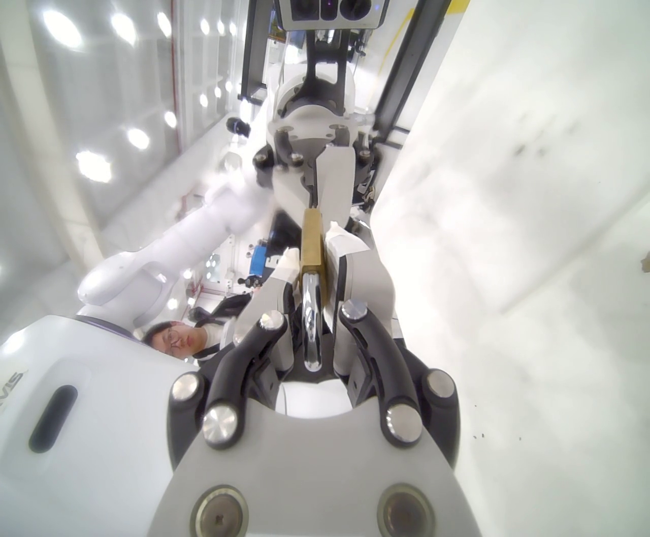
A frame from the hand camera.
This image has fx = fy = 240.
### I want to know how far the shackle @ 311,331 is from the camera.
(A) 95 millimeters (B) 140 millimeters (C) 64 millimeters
A

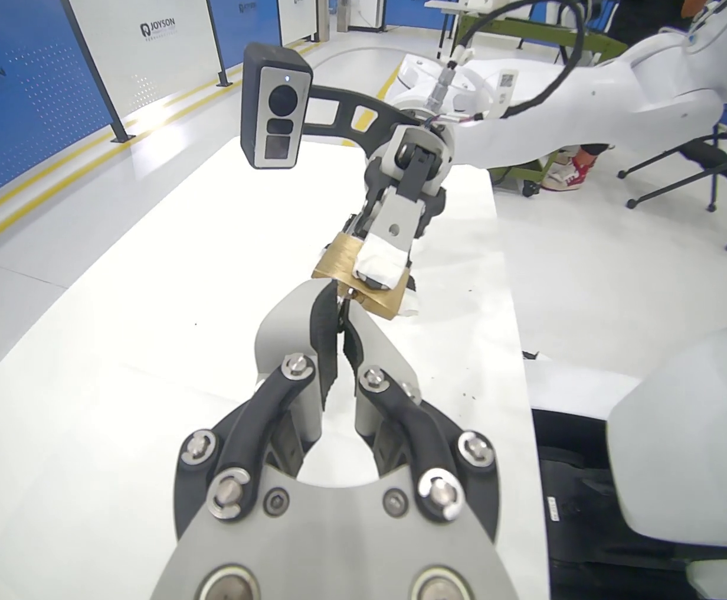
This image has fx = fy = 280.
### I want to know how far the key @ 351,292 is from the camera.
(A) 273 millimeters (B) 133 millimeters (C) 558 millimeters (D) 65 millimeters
B

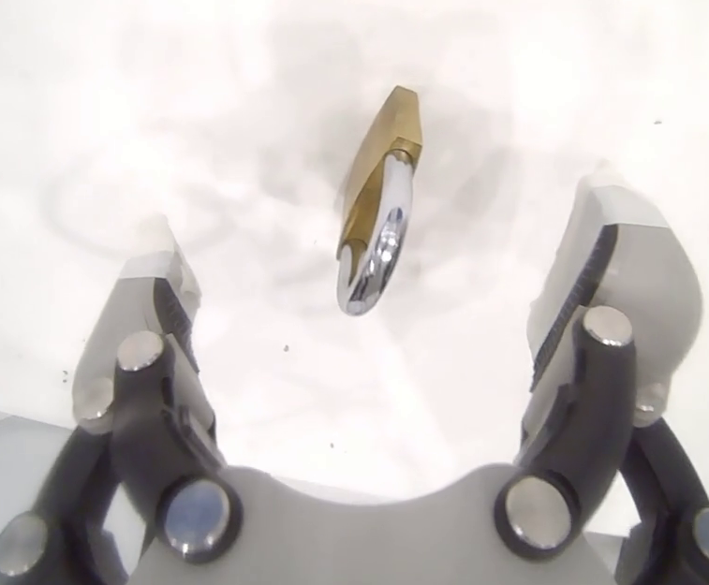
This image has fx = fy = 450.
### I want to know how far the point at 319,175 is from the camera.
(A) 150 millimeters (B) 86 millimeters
A

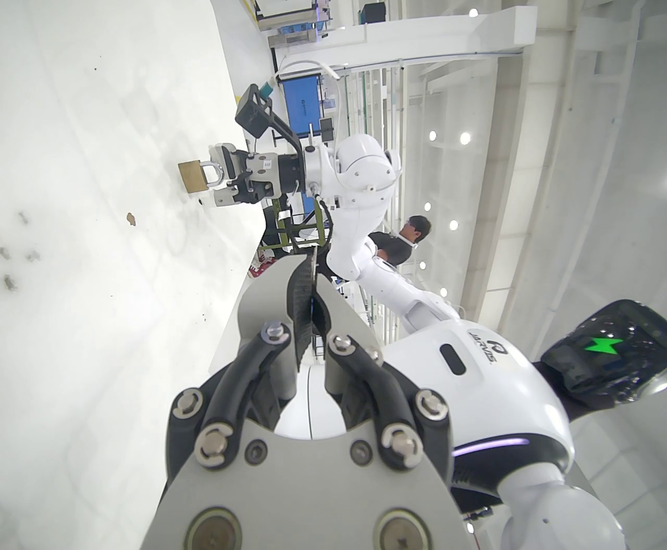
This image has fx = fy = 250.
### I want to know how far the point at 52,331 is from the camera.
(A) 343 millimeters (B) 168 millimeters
B

